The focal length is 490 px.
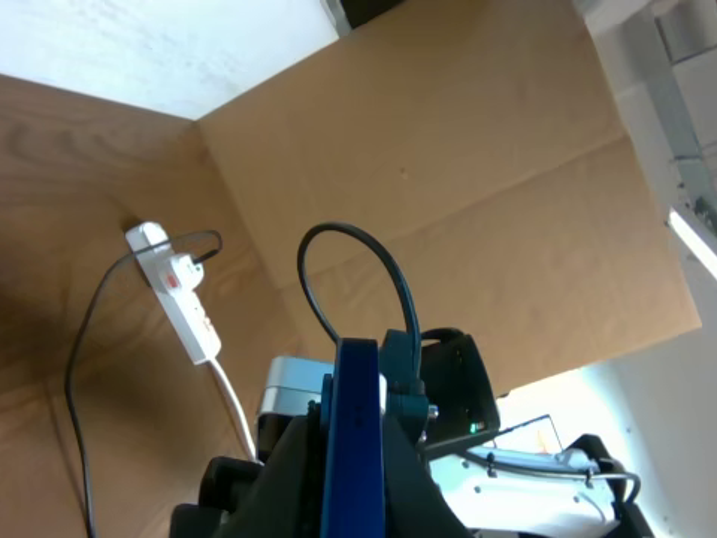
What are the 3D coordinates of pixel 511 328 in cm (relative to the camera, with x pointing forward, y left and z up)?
(101.9, -31.9, -12.3)

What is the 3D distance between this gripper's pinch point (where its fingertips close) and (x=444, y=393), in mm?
183

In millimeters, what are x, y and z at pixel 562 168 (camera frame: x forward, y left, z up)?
(940, -392, 194)

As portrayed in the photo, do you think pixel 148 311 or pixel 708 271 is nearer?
pixel 148 311

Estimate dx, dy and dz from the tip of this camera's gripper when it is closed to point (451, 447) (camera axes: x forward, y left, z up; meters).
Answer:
(0.171, -0.054, -0.064)

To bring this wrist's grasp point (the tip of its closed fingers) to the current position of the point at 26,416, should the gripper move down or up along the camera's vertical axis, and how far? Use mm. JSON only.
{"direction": "down", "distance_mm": 92}

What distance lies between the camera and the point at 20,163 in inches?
20.45

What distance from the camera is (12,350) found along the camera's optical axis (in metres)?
0.418

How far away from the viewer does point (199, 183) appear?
94.1cm

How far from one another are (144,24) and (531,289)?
815 millimetres

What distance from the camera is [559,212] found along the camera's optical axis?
0.959m

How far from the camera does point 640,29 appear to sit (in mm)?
3038

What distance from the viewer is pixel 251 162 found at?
1036 mm

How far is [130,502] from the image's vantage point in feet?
1.549

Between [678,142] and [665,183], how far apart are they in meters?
0.310

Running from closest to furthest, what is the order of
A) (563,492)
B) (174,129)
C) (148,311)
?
(563,492) < (148,311) < (174,129)

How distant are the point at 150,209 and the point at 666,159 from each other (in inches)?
136.56

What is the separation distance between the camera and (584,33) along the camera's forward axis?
0.886 metres

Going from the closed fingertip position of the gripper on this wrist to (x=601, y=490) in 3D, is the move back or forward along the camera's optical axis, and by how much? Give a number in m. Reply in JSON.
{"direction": "forward", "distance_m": 0.290}

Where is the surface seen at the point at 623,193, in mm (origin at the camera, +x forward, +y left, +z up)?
(932, -505, 144)

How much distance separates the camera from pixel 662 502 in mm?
3578

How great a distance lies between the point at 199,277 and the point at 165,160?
0.293 metres

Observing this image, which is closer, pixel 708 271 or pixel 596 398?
pixel 708 271

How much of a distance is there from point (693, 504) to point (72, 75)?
4.498 metres

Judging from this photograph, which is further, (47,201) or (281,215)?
(281,215)

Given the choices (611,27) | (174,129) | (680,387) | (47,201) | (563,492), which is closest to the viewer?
(563,492)

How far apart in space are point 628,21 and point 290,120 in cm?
303.6
